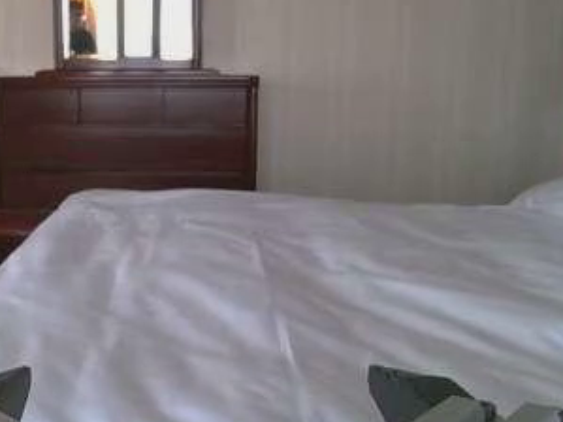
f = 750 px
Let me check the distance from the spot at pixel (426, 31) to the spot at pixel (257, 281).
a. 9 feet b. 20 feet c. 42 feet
a
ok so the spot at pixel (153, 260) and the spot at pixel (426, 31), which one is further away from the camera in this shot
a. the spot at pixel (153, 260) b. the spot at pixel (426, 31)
b
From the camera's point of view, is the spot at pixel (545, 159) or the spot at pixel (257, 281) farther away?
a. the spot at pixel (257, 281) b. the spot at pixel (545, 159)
b
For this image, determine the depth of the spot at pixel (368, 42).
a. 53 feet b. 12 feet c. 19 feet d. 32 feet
b
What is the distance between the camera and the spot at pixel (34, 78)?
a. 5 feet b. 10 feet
b
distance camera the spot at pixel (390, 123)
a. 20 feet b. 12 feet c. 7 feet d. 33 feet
b
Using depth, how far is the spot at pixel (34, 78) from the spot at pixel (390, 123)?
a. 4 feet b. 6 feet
b
